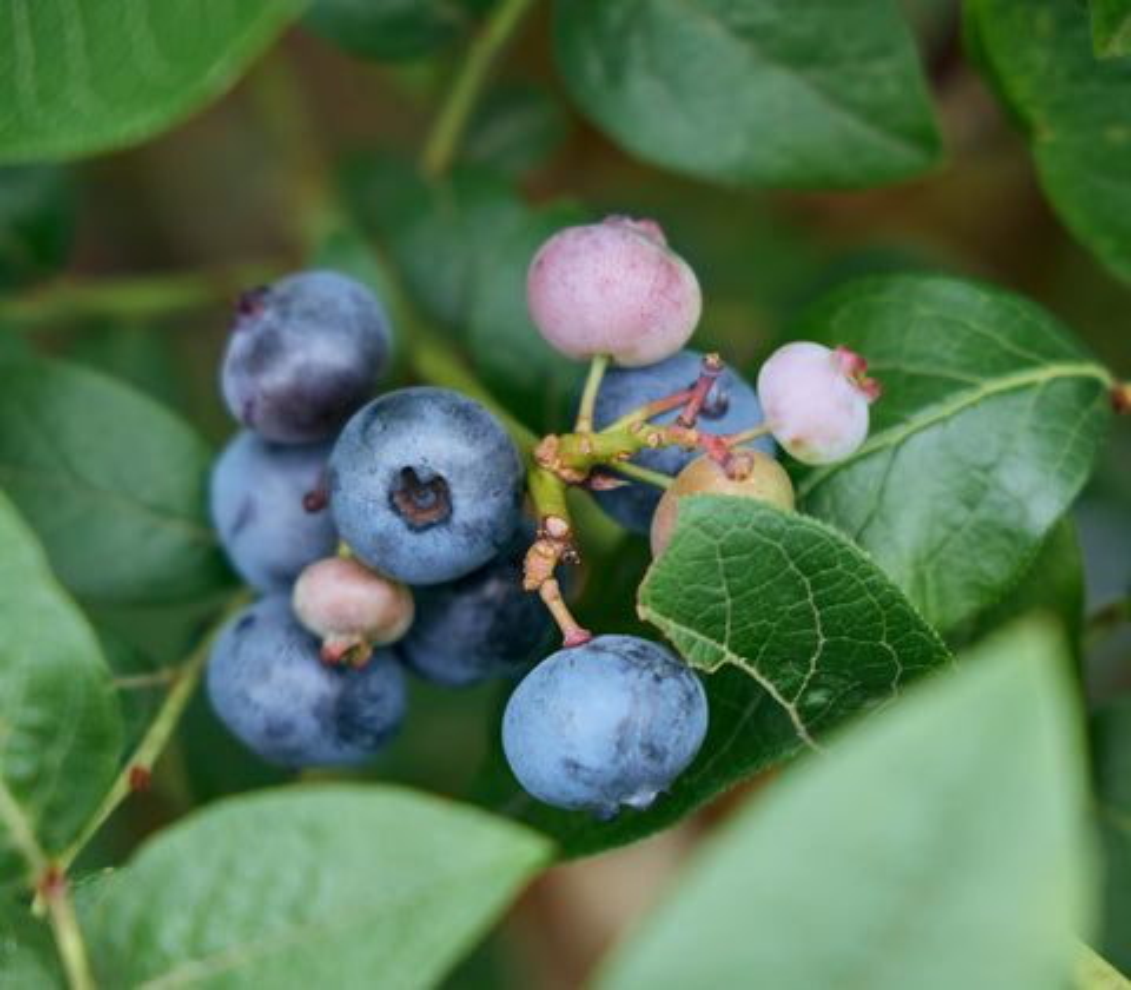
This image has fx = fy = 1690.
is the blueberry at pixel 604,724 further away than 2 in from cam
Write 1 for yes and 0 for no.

1

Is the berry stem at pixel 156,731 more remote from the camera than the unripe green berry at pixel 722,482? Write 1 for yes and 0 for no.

1

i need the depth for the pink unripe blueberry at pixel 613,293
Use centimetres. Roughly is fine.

approx. 13 cm

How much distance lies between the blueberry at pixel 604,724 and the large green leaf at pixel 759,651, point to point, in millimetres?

approx. 16 mm

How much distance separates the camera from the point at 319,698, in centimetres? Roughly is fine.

approx. 14 cm

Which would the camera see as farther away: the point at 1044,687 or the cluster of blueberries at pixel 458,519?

the cluster of blueberries at pixel 458,519

